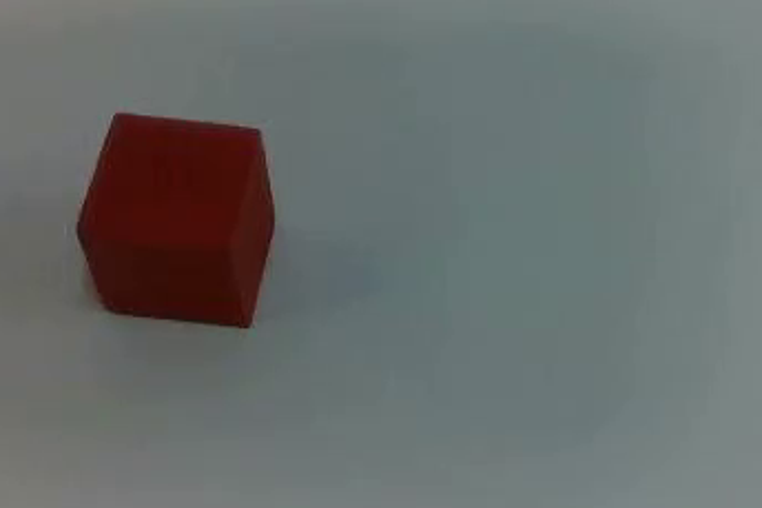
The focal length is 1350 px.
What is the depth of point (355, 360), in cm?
44.3
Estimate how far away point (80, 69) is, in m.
0.52
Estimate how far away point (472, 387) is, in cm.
43.8
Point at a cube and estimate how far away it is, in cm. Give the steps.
Position in the image: (180, 214)
Edges: (165, 319), (187, 120)
Size in pixels = sqrt((187 - 165)**2 + (319 - 120)**2) = 200 px
Real size ~ 6.6 cm
Depth = focal length * real size / size in pixels = 1350 * 6.6 / 200 = 44.5 cm
